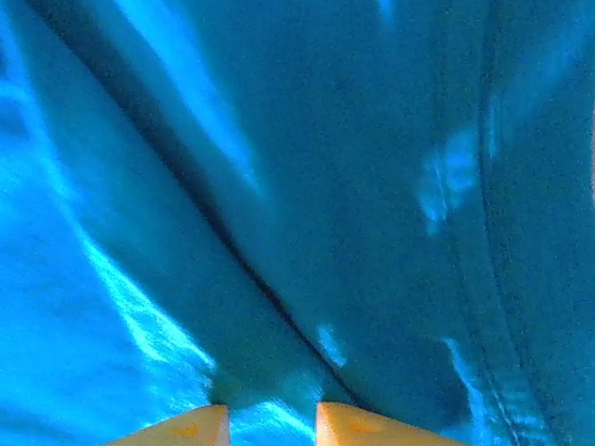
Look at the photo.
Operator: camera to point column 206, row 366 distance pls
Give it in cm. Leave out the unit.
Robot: 9.2
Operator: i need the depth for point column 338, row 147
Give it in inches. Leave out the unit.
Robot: 3.1
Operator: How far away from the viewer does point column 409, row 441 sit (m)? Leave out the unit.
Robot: 0.073
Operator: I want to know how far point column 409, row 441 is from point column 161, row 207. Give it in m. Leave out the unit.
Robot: 0.055
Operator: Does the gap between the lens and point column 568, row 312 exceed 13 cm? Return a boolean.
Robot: False
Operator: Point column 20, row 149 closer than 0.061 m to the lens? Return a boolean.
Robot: False
